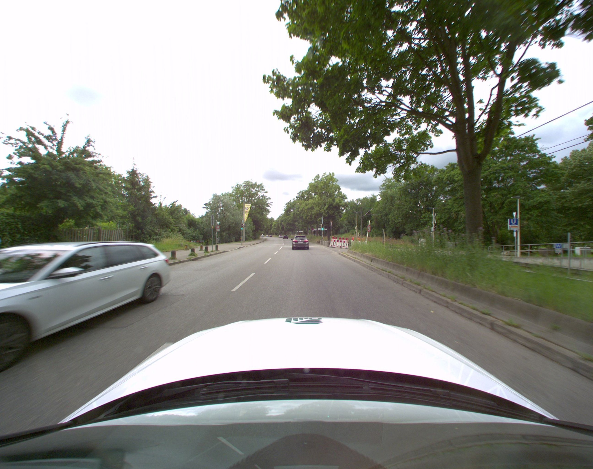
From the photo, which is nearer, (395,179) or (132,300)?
(132,300)

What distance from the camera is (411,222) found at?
43.9m

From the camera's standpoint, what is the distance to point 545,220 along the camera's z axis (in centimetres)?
2364

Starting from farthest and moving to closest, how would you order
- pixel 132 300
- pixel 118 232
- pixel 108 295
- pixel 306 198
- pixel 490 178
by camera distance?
pixel 306 198
pixel 490 178
pixel 118 232
pixel 132 300
pixel 108 295

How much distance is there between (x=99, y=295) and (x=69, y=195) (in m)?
16.4

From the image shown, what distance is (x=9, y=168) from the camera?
42.2ft

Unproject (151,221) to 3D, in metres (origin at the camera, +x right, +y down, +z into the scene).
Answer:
(-16.72, -1.26, 24.86)

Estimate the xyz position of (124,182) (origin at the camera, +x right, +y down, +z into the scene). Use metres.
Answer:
(-18.19, -5.18, 22.90)

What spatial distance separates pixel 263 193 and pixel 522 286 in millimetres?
61935

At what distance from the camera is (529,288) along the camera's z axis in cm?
357

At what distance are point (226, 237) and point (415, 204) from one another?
3637 centimetres

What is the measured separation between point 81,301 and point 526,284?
7305mm

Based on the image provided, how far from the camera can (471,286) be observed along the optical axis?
15.2 ft

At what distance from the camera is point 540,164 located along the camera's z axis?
979 inches

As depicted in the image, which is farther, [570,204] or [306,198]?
[306,198]

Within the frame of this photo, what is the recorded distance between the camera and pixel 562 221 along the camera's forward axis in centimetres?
2577

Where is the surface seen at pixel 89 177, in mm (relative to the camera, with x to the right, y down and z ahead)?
(-14302, -3705, 15010)

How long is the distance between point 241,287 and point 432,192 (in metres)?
42.1

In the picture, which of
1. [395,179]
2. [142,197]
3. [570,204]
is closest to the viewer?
[395,179]

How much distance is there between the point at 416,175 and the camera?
12.4 metres

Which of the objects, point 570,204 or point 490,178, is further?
point 570,204

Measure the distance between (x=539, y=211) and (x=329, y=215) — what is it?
2375 centimetres

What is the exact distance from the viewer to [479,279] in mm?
4505
